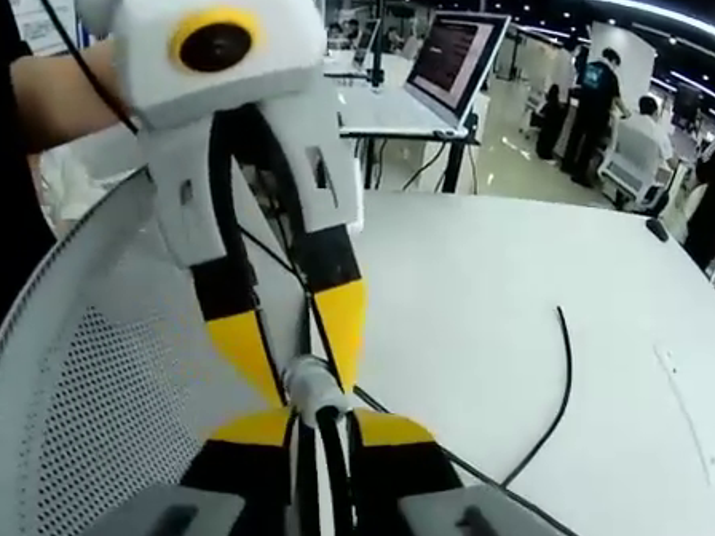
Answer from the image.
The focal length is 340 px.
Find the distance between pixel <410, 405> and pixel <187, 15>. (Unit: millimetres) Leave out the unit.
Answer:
353
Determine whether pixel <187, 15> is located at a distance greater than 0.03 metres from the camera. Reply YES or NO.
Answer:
YES.
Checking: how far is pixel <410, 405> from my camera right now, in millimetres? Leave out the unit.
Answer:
327
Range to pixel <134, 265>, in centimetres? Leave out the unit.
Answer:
18.2
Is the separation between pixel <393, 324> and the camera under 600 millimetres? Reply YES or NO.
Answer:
YES.
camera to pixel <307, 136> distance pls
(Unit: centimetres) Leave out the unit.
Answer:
13.0
